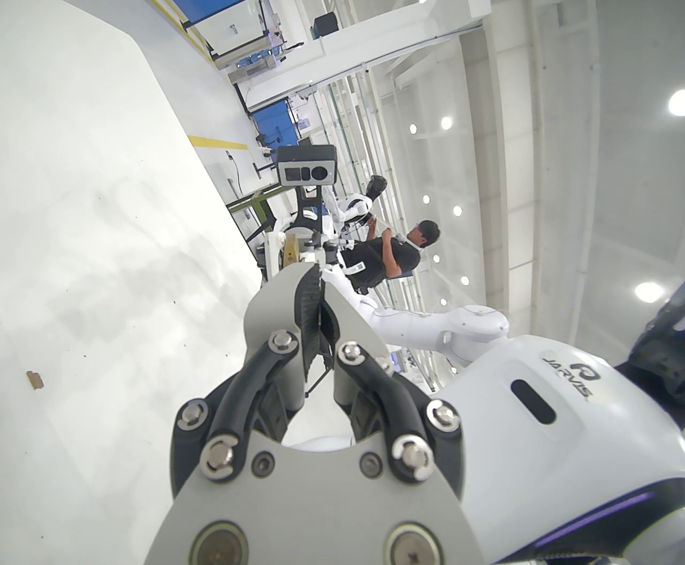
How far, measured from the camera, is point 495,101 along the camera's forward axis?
295.4 cm

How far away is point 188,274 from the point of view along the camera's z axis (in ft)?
1.286

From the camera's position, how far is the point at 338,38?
138.84 inches

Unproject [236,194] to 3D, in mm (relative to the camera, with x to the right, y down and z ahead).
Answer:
(-1024, -1059, 2950)

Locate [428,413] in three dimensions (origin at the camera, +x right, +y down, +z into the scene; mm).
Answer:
(30, 37, 72)

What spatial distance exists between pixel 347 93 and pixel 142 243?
20.288 feet

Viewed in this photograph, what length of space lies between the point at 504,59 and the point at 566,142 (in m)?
1.170

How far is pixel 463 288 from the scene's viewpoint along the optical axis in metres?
5.281

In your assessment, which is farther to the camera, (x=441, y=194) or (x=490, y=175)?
(x=441, y=194)

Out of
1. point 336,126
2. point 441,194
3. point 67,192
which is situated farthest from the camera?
point 336,126

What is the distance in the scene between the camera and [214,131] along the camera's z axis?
9.816 ft

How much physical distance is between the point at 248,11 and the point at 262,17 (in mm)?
373

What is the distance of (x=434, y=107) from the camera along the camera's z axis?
4193 millimetres

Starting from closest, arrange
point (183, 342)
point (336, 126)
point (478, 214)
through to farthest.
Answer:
point (183, 342) < point (478, 214) < point (336, 126)

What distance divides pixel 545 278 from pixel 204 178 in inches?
183.95

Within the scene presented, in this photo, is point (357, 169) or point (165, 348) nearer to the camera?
point (165, 348)

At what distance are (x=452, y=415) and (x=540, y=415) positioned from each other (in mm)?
355

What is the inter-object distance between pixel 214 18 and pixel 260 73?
117.8cm

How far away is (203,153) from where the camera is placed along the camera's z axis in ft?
8.068

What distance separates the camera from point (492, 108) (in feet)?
10.558

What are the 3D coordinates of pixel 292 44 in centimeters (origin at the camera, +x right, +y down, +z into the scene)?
(-56.7, -438.7, 441.4)

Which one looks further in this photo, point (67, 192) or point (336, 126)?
point (336, 126)

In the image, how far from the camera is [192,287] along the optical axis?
15.39 inches
